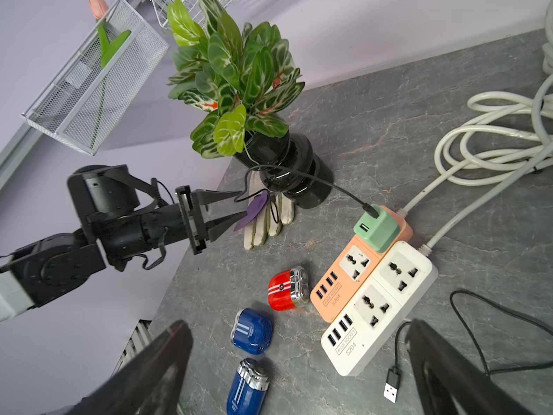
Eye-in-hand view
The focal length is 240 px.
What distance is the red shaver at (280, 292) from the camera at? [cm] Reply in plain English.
In this image, the depth of the red shaver at (280, 292) is roughly 36.5 centimetres.
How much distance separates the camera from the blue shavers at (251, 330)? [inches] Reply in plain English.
The range from the camera to the blue shavers at (251, 330) is 14.7 inches.
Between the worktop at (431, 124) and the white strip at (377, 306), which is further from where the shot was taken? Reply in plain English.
Seen from the camera, of the white strip at (377, 306) and the worktop at (431, 124) the further one is the worktop.
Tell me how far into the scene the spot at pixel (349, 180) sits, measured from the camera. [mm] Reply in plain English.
The z-distance from the camera to the spot at pixel (349, 180) is 404 millimetres.
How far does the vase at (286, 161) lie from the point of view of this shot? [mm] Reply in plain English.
From the lens, the vase at (286, 161) is about 365 millimetres away.
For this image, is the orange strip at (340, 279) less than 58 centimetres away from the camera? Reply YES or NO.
YES
